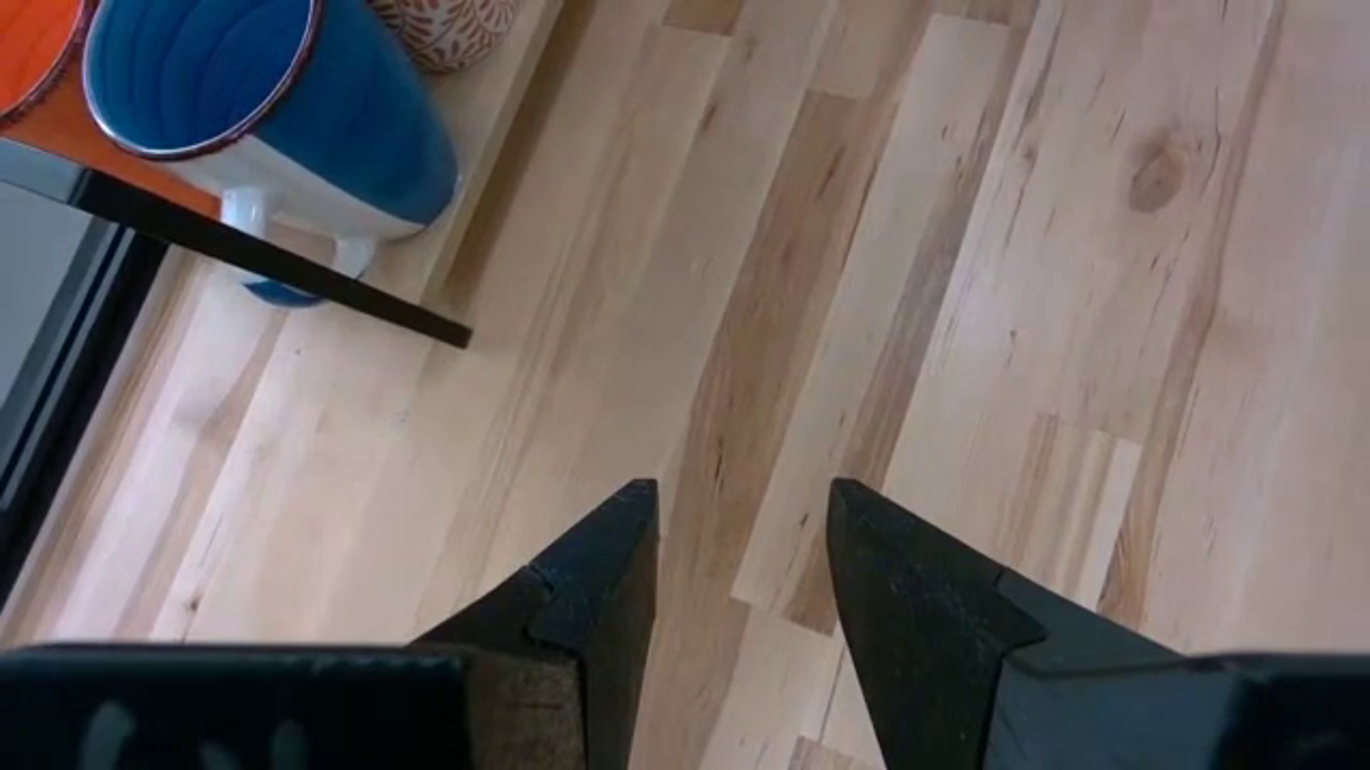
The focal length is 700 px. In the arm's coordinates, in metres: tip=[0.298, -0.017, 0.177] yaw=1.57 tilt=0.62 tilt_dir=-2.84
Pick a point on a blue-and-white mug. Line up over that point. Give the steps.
Blue-and-white mug: pixel (339, 118)
Going straight down, the gripper lands at: (814, 543)
Error right in the picture ≈ -0.138 m
Error up in the picture ≈ 0.131 m
Picture right, in the arm's axes = (cos(yaw), sin(yaw)) = (cos(1.57), sin(1.57)) = (0.001, 1.000)
Picture up, in the arm's axes = (-sin(yaw), cos(yaw)) = (-1.000, 0.001)
Move = error right × picture right + error up × picture up = -0.138 × (0.001, 1.000) + 0.131 × (-1.000, 0.001) = (-0.131, -0.138) m
Goal = tip + move = (0.298, -0.017) + (-0.131, -0.138) = (0.167, -0.155) m
Length of the move = √((-0.131)² + (-0.138)²) = 0.190 m
Already lined up (within 0.02 m)? 0.190 ≥ 0.02, so no
